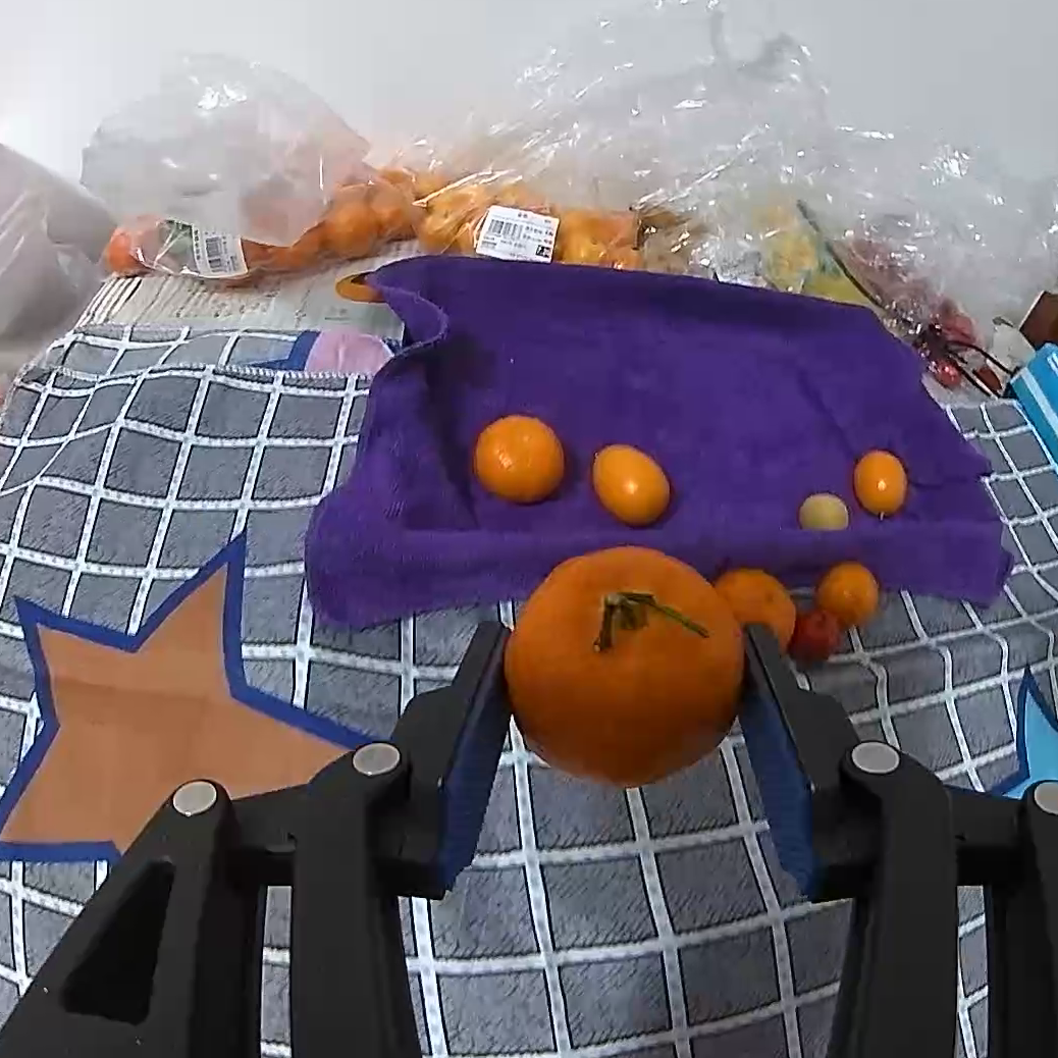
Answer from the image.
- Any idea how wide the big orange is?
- 1.6 inches
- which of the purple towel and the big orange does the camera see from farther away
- The purple towel
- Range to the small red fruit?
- 10.6 inches
